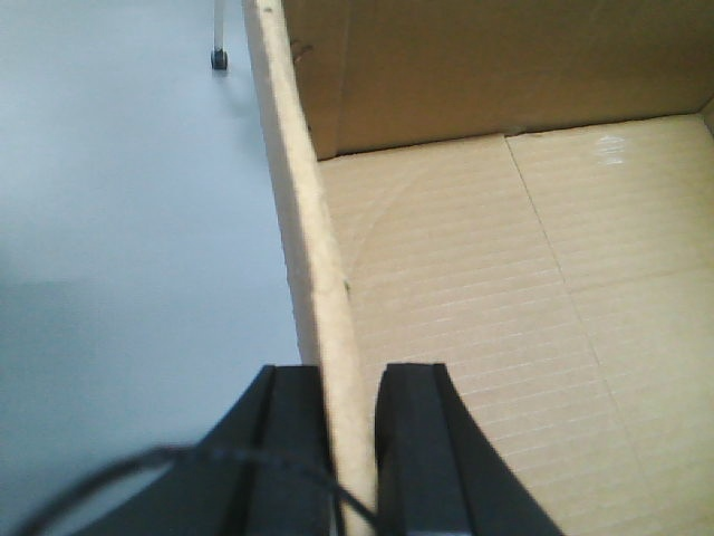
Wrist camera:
The additional distance from the camera to pixel 556,77, beyond pixel 314,29, is 0.079m.
From the lens, pixel 590,489 is about 0.277m away.
Measured from the camera, the closer of pixel 389,493 and pixel 664,295 is pixel 389,493.
In this image, the depth of pixel 633,127 is roughly 0.365m.
Seen from the camera, pixel 416,156 lies at a depth of 0.329m.
The real-world distance between pixel 314,29 and pixel 556,77 is approximately 0.156m.
